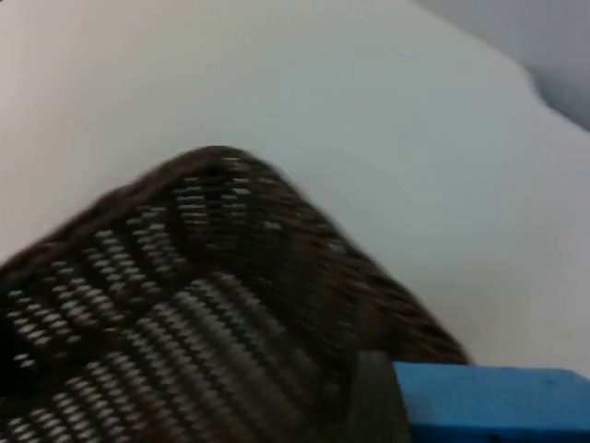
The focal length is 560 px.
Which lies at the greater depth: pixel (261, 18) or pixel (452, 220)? pixel (261, 18)
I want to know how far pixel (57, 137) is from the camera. about 52.2 cm
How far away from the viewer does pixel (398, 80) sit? about 53.8 cm
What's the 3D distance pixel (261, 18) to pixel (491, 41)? about 23.2 cm
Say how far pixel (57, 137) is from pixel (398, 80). about 32.3 cm
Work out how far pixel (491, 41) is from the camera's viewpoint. about 55.7 cm
